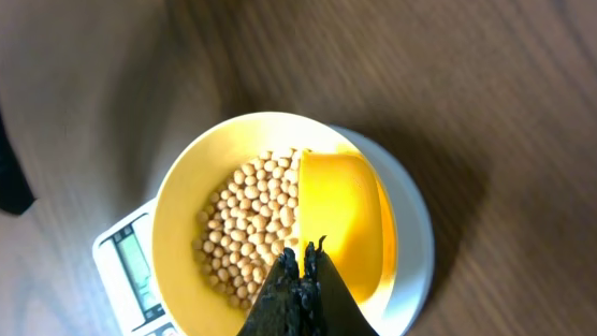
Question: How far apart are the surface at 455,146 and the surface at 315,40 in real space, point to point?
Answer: I'd say 122 mm.

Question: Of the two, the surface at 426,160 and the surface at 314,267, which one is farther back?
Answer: The surface at 426,160, it's more distant.

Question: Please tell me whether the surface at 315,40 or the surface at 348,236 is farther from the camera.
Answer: The surface at 315,40 is further.

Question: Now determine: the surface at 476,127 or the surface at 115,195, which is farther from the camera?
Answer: My answer is the surface at 115,195.

